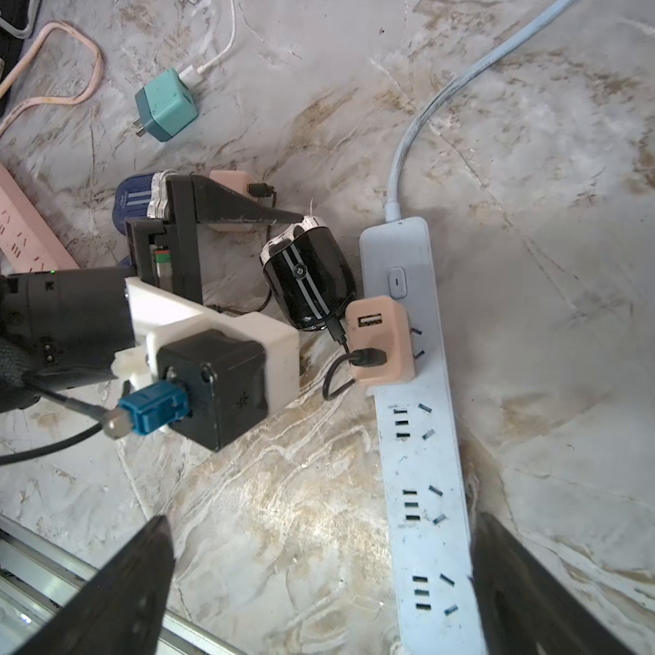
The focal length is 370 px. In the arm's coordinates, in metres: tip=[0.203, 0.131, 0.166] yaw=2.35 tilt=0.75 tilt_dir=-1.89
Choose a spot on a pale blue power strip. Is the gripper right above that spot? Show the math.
Pale blue power strip: at (422, 465)
Going straight down, the gripper lands at: (409, 461)
Offset right in the image ≈ 0.006 m
Offset up in the image ≈ -0.002 m
Image right, in the arm's axes = (cos(yaw), sin(yaw)) = (cos(2.35), sin(2.35)) = (-0.703, 0.711)
Image up, in the arm's axes = (-sin(yaw), cos(yaw)) = (-0.711, -0.703)
Move = offset right × image right + offset up × image up = 0.006 × (-0.703, 0.711) + (-0.002) × (-0.711, -0.703) = (-0.003, 0.006) m
Goal = tip + move = (0.203, 0.131) + (-0.003, 0.006) = (0.200, 0.137) m
Distance to move = √((-0.003)² + 0.006²) = 0.007 m
Lined up (within 0.02 m)? 0.007 < 0.02, so yes
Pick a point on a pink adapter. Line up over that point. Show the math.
Pink adapter: at (379, 340)
Going straight down, the gripper lands at: (409, 461)
Offset right in the image ≈ -0.005 m
Offset up in the image ≈ 0.058 m
Image right, in the arm's axes = (cos(yaw), sin(yaw)) = (cos(2.35), sin(2.35)) = (-0.703, 0.711)
Image up, in the arm's axes = (-sin(yaw), cos(yaw)) = (-0.711, -0.703)
Move = offset right × image right + offset up × image up = -0.005 × (-0.703, 0.711) + 0.058 × (-0.711, -0.703) = (-0.038, -0.044) m
Goal = tip + move = (0.203, 0.131) + (-0.038, -0.044) = (0.165, 0.087) m
Distance to move = √((-0.038)² + (-0.044)²) = 0.058 m
Lined up before moving (within 0.02 m)? 0.058 ≥ 0.02, so no
